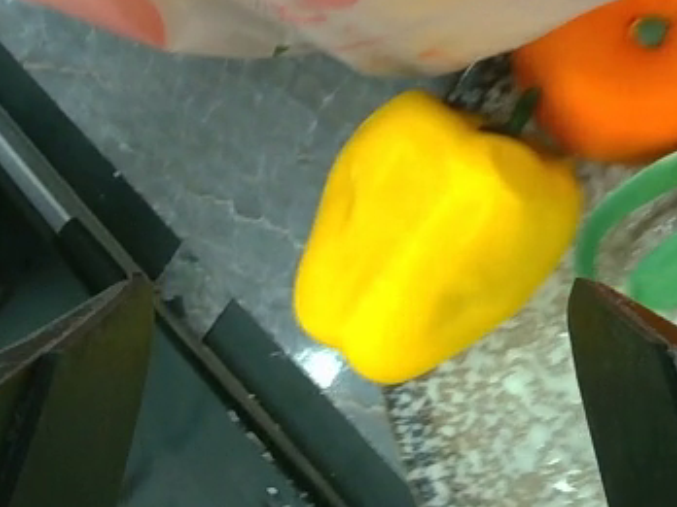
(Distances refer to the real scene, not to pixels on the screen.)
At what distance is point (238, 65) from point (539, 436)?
193 millimetres

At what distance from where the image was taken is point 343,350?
0.24 metres

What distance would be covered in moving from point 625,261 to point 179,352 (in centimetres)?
18.6

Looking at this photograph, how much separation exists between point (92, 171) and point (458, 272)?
21.7 cm

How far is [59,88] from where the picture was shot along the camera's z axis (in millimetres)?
363

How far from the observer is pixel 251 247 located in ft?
1.06

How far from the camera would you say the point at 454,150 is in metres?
0.20

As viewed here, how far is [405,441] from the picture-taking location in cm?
27.1

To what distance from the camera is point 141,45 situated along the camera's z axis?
1.133 ft

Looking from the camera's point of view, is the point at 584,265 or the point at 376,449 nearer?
the point at 584,265

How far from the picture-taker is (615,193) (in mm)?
216

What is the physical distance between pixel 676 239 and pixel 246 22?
0.15 m

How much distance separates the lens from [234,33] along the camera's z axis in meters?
0.25

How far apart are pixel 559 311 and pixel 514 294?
5.9cm

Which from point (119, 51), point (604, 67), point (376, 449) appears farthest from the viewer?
point (119, 51)

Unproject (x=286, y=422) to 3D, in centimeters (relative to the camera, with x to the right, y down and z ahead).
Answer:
(-2.1, 7.0, 32.3)

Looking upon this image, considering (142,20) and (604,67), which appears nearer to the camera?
(604,67)

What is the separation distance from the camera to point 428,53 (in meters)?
0.18

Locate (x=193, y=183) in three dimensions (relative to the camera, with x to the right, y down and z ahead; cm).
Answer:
(-6.3, -3.1, 33.3)

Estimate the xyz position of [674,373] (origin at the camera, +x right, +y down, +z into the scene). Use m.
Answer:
(0.044, 0.016, 0.099)

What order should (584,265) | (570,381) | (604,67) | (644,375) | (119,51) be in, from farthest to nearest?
(119,51) → (570,381) → (584,265) → (604,67) → (644,375)

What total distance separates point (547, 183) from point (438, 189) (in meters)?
0.03
